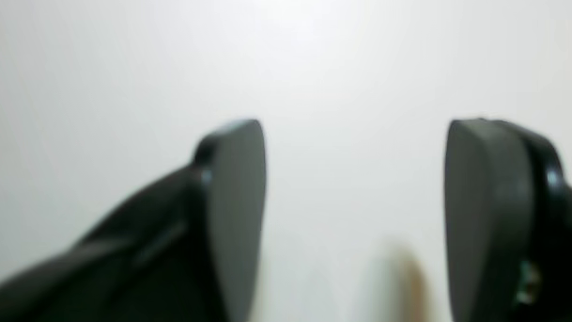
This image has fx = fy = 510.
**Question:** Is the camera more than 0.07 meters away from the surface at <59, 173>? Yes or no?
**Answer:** Yes

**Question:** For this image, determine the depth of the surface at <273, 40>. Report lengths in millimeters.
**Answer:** 164 millimeters

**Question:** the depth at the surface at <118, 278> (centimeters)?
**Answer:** 7 centimeters

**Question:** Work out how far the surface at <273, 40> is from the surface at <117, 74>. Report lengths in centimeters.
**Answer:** 5 centimeters

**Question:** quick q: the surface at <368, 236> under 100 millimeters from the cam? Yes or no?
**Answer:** No

